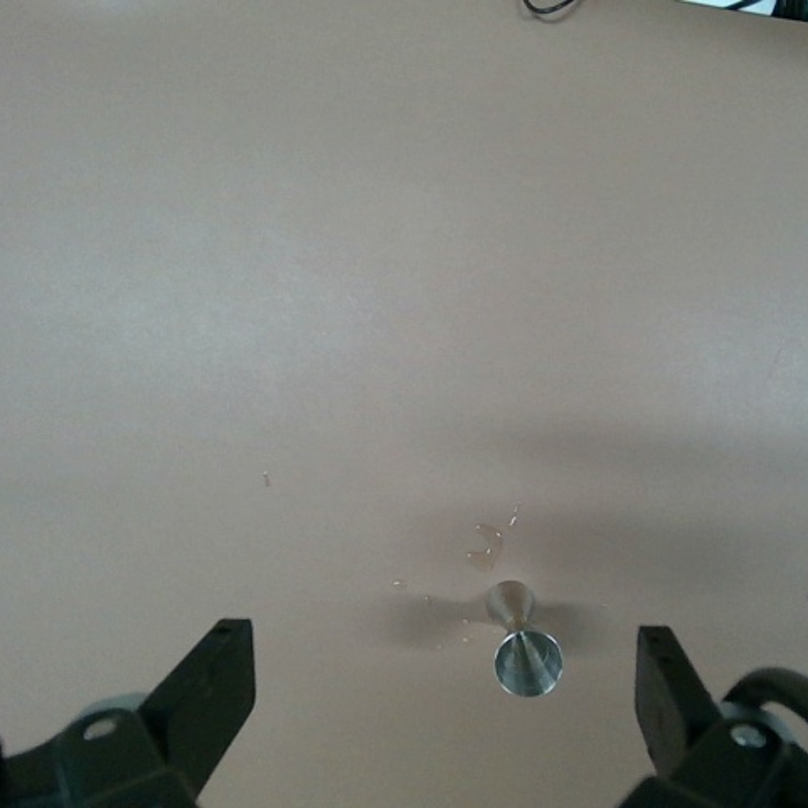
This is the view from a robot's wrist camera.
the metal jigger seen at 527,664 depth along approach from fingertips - 286 mm
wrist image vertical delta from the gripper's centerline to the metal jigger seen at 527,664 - down: 143 mm
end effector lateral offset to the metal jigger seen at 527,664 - right: 39 mm
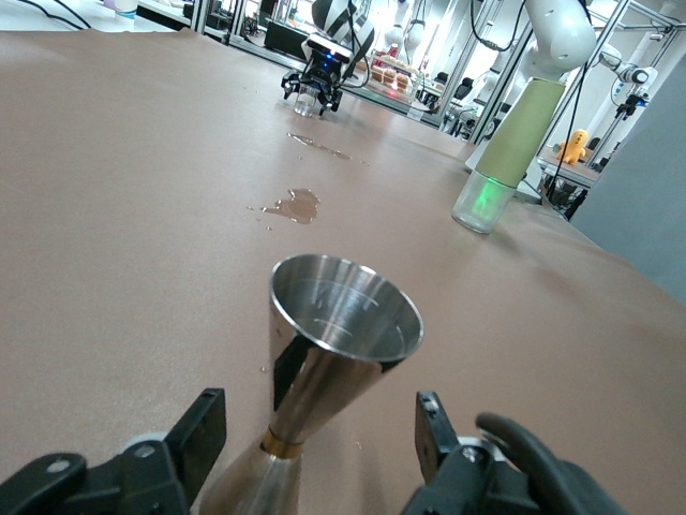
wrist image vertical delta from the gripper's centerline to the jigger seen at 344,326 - up: 42 mm
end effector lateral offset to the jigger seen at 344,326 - right: 10 mm
